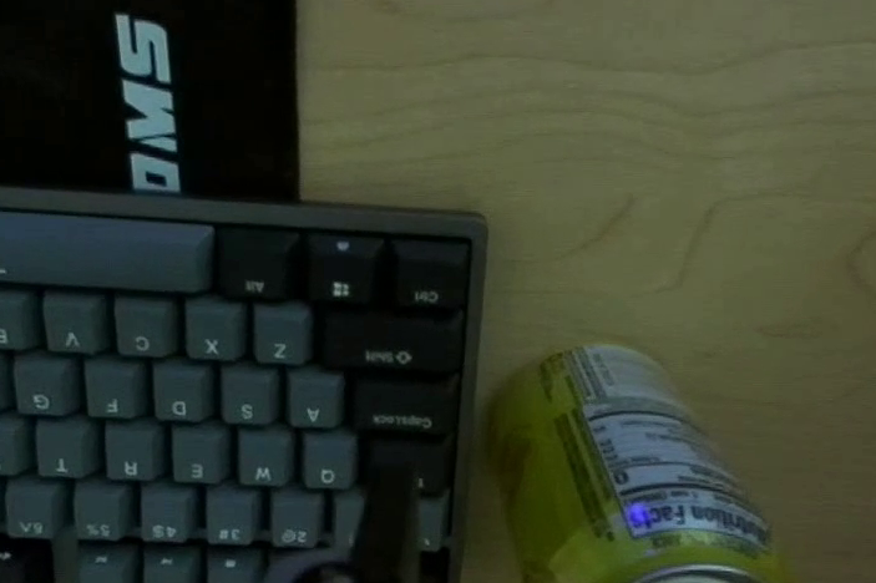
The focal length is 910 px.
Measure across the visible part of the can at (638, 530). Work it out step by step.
Real size ≈ 6.0 cm
Opposite edges: (518, 556), (754, 506)
Apparent size = √((754 − 518)² + (556 − 506)²) = 241 px
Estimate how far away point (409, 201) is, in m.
0.286
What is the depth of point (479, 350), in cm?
29.2
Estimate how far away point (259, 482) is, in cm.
28.2
